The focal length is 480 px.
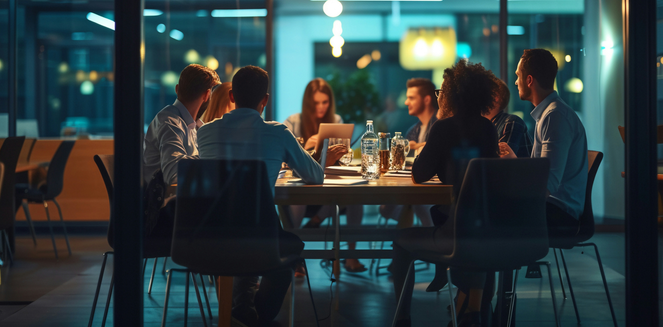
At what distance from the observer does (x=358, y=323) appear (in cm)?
235

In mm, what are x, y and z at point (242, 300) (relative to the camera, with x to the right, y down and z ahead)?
(-421, 651, 2279)

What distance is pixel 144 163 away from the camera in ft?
5.86

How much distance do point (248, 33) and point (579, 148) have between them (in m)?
3.56

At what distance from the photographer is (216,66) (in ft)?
14.3

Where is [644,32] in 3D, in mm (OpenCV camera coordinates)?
(1165, -486, 1786)

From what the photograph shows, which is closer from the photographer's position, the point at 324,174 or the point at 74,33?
the point at 324,174

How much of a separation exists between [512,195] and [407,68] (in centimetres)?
393

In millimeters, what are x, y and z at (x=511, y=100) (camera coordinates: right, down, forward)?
(1115, -389, 2979)

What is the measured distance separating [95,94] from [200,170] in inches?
136

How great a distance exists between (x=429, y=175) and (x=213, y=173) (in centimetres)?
83

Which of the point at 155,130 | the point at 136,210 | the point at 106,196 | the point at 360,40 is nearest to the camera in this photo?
the point at 136,210

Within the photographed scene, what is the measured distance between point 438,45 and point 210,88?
360cm

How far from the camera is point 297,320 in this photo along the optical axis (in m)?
2.41

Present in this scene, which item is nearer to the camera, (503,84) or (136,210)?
(136,210)

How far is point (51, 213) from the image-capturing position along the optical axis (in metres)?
4.73

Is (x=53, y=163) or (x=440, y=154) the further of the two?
(x=53, y=163)

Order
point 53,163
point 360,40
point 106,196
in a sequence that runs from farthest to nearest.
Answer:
point 360,40
point 106,196
point 53,163

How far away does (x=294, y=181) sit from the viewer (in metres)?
2.09

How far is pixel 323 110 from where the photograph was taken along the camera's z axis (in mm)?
3895

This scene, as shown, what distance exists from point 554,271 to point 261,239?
1376 millimetres

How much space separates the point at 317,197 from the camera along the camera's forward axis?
1910 mm

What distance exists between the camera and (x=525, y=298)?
8.79 feet
